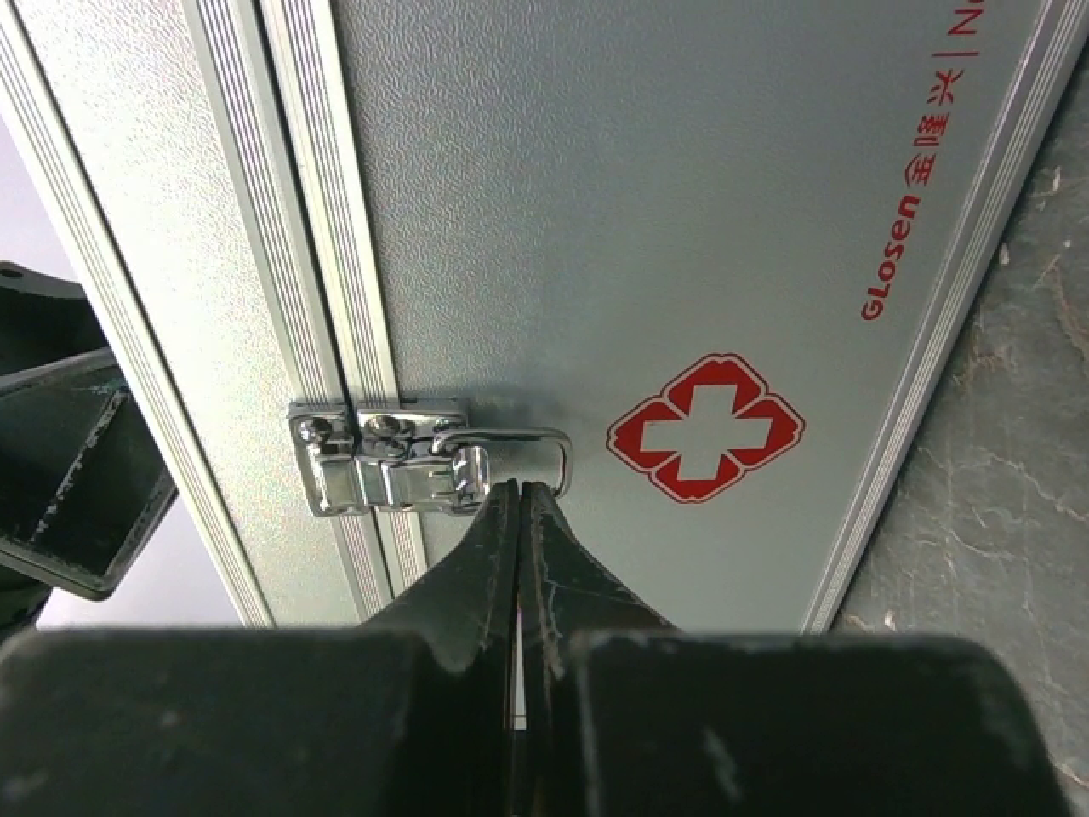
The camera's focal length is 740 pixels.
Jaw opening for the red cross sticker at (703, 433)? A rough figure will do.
Approximately 3 centimetres
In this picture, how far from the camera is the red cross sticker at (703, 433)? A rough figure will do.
Approximately 15 centimetres
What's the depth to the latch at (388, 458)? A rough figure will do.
Approximately 14 centimetres
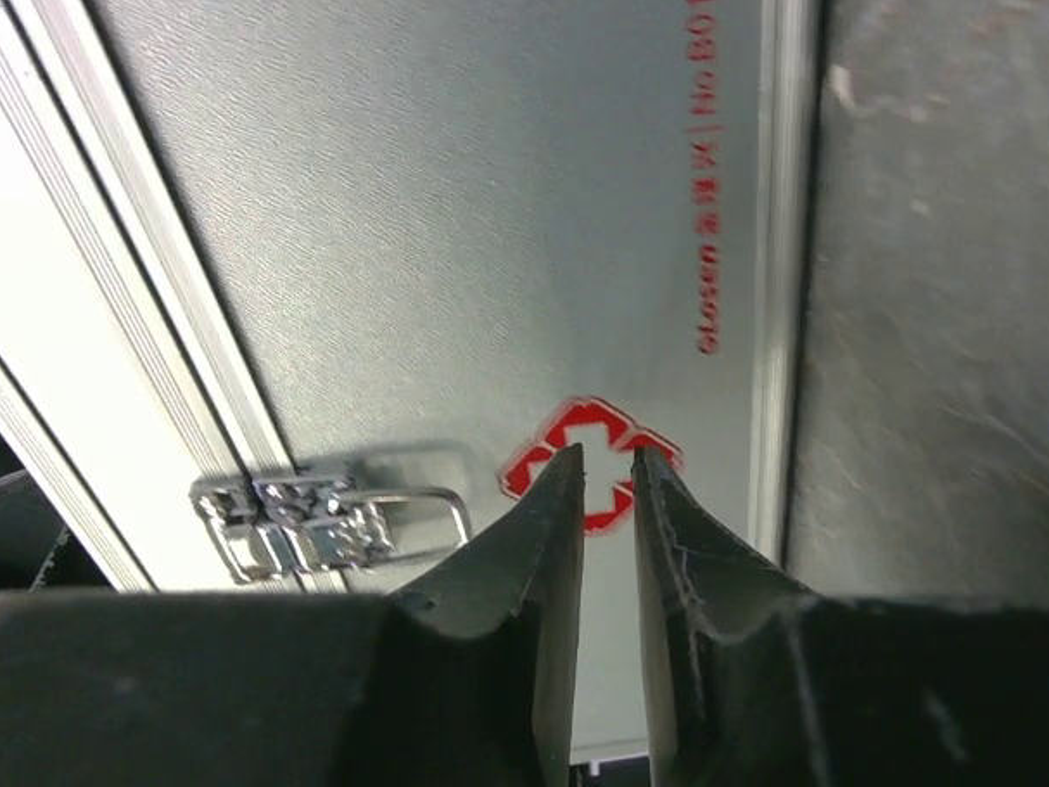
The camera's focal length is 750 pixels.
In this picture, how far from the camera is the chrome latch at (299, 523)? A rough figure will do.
Approximately 16 centimetres
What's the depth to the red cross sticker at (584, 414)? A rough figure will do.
Approximately 16 centimetres
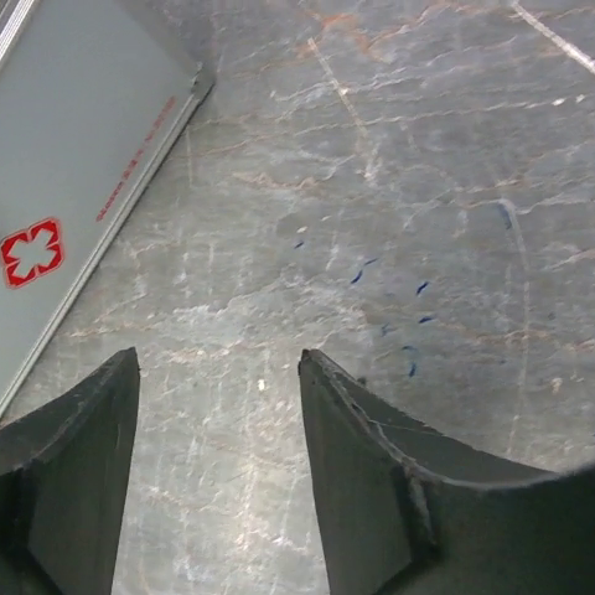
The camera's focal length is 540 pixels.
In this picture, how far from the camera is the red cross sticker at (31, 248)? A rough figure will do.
Approximately 26 centimetres
